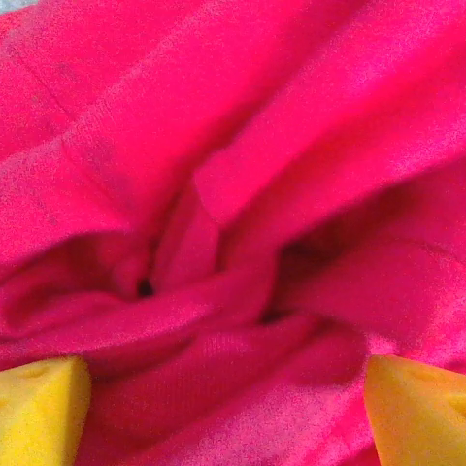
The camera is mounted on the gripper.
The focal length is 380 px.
Robot, is the red cloth located at 219,199 under 0.02 meters from your finger tips?
nope

